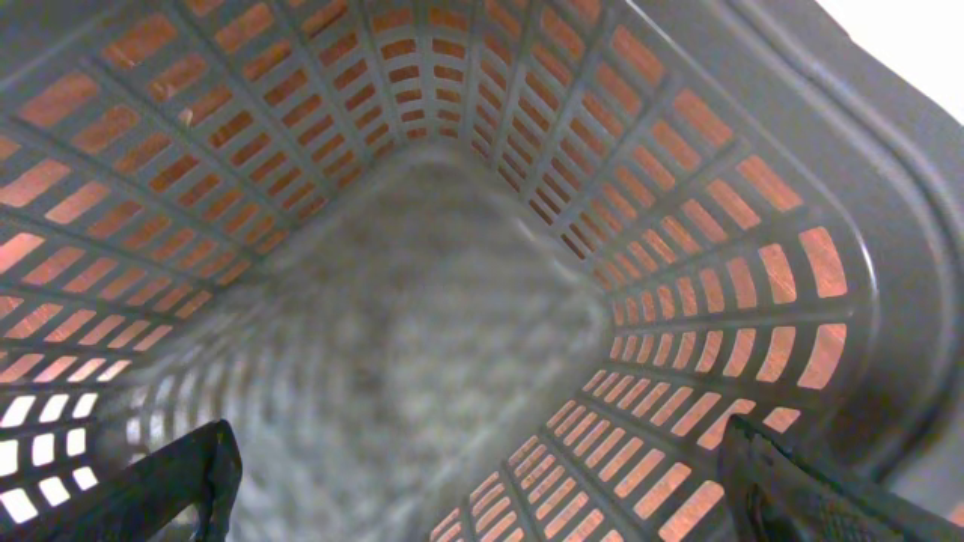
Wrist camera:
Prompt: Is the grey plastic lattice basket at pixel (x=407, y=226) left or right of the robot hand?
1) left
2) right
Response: 1

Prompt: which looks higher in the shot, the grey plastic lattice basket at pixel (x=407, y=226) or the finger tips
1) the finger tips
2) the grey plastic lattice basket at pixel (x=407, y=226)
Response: 2

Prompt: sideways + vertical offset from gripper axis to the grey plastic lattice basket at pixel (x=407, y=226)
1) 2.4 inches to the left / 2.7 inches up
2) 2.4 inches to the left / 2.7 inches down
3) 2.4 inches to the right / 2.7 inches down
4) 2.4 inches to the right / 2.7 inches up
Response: 2

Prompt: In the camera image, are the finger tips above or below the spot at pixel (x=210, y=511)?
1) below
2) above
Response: 2

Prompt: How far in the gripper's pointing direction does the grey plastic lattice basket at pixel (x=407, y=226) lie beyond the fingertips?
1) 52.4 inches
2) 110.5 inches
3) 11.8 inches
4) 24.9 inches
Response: 3

